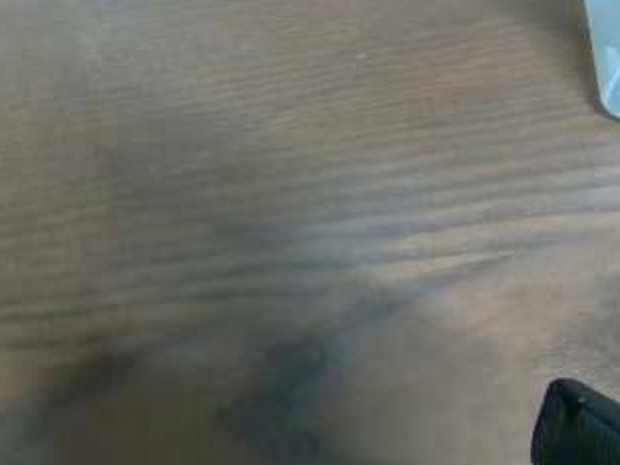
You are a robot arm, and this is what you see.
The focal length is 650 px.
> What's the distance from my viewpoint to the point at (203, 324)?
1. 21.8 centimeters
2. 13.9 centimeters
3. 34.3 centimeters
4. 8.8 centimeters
1.
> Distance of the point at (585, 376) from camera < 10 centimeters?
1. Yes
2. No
2.
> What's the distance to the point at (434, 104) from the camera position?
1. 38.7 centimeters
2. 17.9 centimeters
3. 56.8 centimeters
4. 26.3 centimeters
4.
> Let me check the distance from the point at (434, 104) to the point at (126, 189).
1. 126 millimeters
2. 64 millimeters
1.
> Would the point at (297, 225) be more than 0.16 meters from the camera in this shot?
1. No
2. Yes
2.
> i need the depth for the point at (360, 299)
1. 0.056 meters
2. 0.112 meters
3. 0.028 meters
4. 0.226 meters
4.
